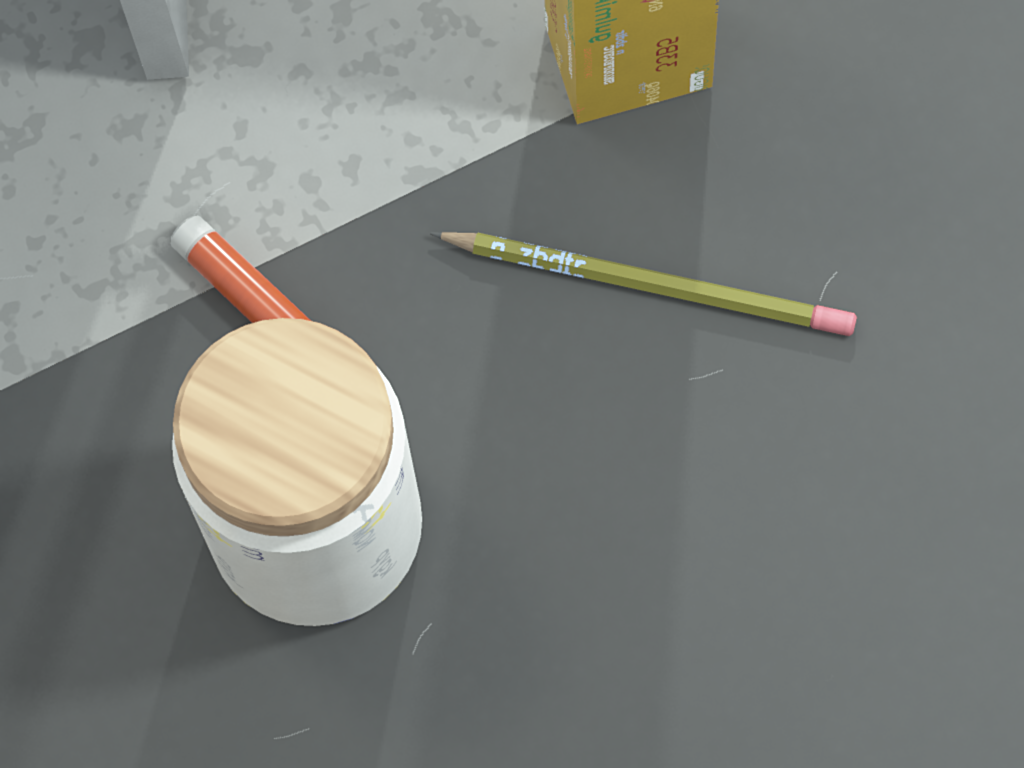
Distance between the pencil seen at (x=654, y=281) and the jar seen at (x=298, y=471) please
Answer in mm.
Somewhere around 173mm.
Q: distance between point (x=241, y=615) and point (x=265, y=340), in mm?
roughly 122mm
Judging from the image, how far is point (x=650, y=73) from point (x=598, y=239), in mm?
Looks like 56mm.
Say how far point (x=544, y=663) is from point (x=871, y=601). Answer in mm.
About 104mm apart.
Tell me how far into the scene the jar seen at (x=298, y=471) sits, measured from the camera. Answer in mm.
That's 849mm.
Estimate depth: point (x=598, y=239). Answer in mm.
I'd say 986mm.
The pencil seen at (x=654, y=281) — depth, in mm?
It's about 973mm away.
